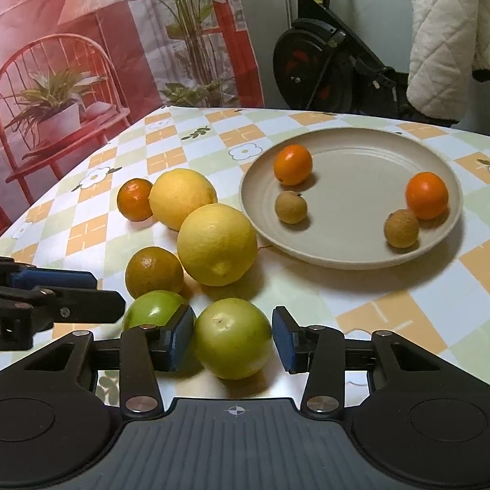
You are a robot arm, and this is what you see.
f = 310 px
The lemon at (218, 248) — how wide is it in reality?
Answer:
roughly 5.4 centimeters
How far is the lemon at (218, 248) from where the picture was taken?
Answer:
roughly 19.5 centimeters
